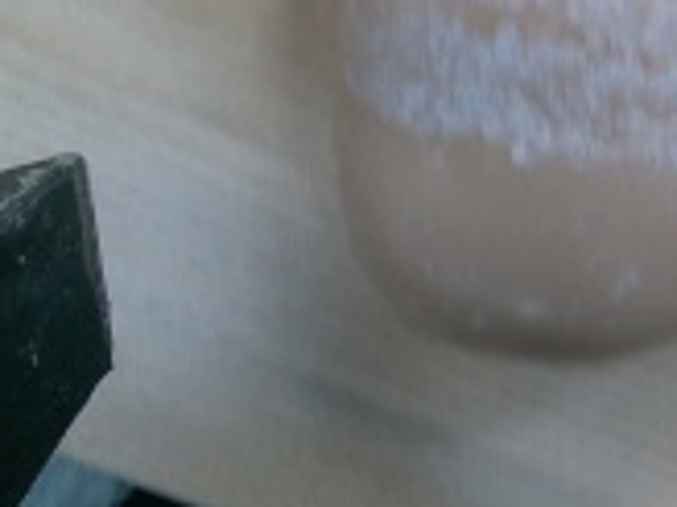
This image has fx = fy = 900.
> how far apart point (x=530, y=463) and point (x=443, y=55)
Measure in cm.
~7.4 cm.
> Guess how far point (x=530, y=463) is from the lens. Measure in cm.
~14.0 cm.
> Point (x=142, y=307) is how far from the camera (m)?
~0.137 m.
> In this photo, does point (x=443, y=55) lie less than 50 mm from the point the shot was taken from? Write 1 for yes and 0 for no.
0
